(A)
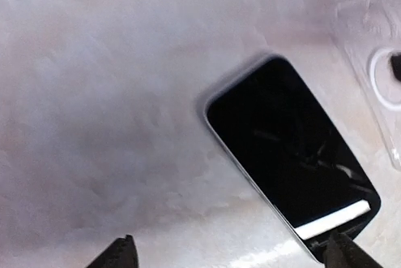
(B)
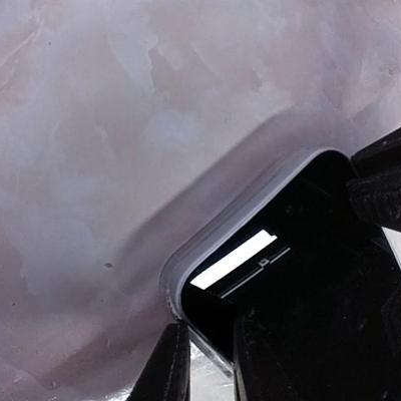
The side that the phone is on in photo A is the right.
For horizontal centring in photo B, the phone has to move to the left.
